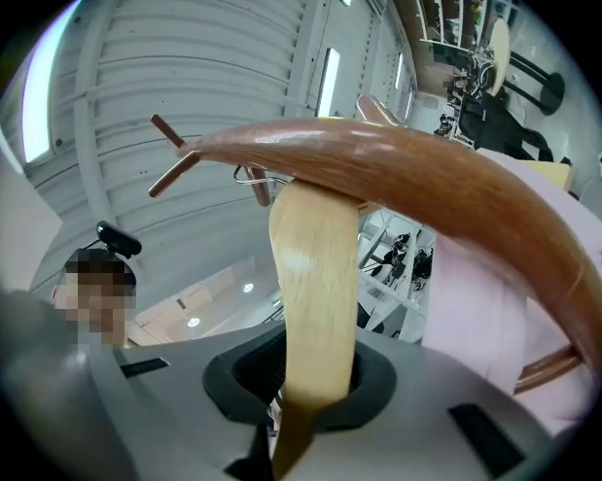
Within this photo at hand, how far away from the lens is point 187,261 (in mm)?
1433

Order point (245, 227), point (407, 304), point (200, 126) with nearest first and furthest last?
point (407, 304) < point (200, 126) < point (245, 227)

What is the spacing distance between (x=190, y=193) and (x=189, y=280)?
959 millimetres

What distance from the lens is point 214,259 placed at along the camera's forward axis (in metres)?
1.69

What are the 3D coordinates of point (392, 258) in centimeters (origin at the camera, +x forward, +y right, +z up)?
(168.6, 116.2, -22.8)

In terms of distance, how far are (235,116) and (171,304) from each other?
5.40 meters

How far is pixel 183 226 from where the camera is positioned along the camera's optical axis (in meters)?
1.31

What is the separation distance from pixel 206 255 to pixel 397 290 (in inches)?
80.96

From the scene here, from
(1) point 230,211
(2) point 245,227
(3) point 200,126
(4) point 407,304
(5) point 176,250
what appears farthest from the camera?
(2) point 245,227

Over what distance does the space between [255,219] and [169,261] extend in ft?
3.99

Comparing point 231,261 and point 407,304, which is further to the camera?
point 231,261

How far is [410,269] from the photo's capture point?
111.0 centimetres

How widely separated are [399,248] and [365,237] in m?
1.31

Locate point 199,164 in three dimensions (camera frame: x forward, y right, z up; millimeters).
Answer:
(1176, -971, 740)

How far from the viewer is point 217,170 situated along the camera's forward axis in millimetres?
1339

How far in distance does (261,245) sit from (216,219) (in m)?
0.83

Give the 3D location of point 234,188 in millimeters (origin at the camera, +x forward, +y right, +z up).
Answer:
(1594, -771, 618)

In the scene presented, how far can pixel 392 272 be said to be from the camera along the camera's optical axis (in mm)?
1326

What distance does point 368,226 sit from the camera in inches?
114.38

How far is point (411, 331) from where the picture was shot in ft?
3.33

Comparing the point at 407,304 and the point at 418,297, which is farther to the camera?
the point at 418,297

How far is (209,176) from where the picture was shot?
1.31 meters
